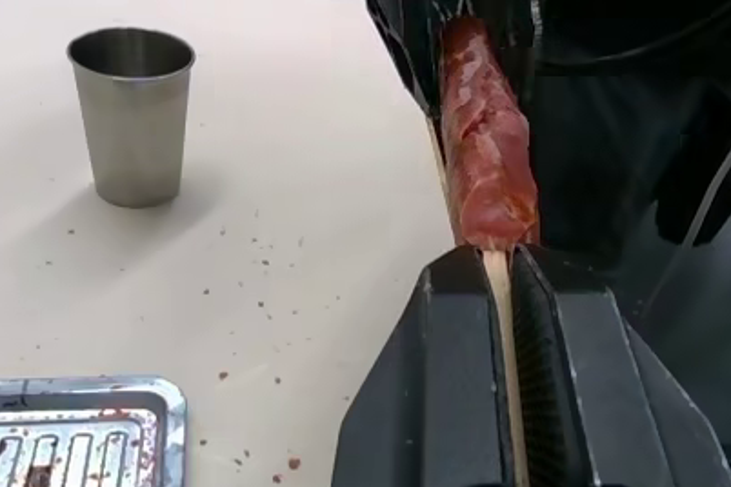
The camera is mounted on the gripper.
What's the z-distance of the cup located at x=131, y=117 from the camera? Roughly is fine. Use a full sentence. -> Measured from the camera, the cup located at x=131, y=117 is 34 centimetres away.
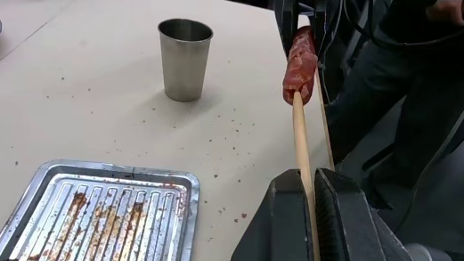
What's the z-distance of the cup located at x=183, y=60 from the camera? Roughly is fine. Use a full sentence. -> Measured from the camera, the cup located at x=183, y=60 is 41 centimetres away.
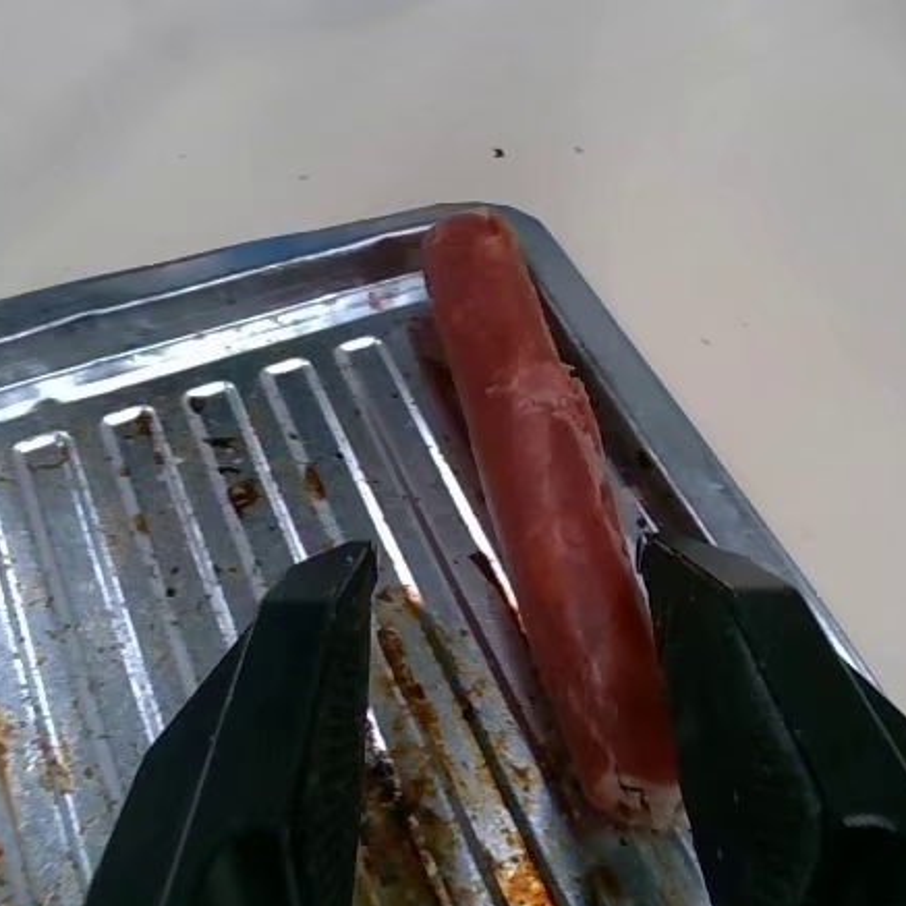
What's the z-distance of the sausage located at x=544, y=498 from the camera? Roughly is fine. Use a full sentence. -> Measured from the camera, the sausage located at x=544, y=498 is 11 centimetres away.
